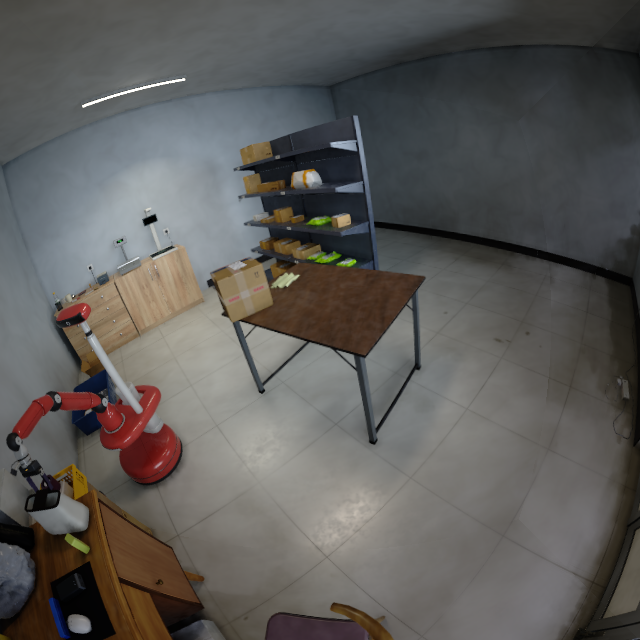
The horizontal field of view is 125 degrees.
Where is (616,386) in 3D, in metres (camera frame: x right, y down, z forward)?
(2.182, 0.489, 1.336)

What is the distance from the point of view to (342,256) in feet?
9.35

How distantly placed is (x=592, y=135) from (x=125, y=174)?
576.7 cm

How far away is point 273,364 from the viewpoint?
241.4cm

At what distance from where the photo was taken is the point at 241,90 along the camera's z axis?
3.43m

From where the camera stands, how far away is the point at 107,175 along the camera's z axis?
2759 mm

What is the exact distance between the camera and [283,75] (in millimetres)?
3243

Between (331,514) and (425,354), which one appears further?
(425,354)

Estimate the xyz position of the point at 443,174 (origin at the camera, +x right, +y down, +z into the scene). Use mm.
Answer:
(1853, -2183, 3780)

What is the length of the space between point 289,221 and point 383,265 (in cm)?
141.1

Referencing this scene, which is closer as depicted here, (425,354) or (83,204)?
(425,354)

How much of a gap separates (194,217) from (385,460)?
3.86 m

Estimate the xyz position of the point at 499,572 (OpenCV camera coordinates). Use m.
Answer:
(0.799, 1.124, 0.787)

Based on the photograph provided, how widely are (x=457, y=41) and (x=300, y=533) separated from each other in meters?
4.83

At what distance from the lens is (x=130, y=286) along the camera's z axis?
306.2 centimetres

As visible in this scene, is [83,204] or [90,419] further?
[83,204]

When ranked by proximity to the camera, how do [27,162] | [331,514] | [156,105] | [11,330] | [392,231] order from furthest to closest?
1. [392,231]
2. [156,105]
3. [27,162]
4. [11,330]
5. [331,514]

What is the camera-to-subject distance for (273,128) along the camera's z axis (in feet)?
13.16

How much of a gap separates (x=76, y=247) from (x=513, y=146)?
18.893 feet

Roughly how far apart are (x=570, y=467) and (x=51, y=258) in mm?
5296

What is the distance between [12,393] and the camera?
1.18 meters

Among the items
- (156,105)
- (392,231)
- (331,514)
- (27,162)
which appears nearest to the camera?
(331,514)

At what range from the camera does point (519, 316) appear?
2.29 m
